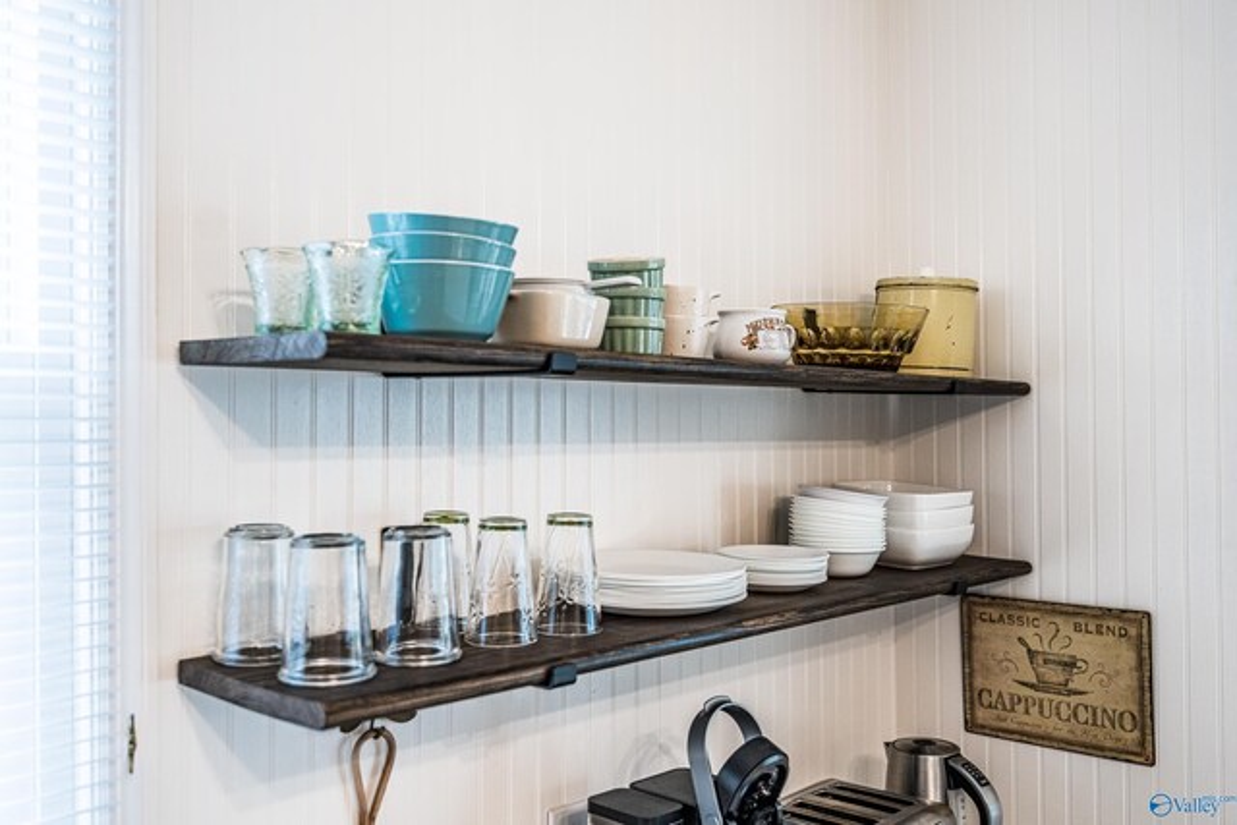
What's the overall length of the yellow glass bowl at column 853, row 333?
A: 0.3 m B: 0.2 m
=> B
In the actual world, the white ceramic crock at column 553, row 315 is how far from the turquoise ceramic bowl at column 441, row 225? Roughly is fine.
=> 0.2 m.
